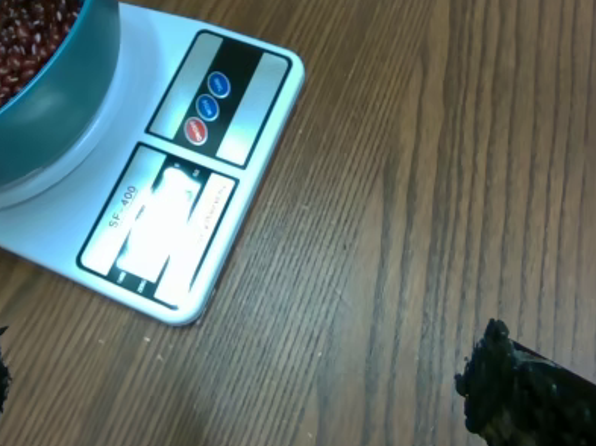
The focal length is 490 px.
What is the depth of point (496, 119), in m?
0.244
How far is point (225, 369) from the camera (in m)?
0.220
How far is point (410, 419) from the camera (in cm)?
20.0
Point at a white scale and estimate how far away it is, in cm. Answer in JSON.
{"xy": [125, 216], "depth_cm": 23.6}
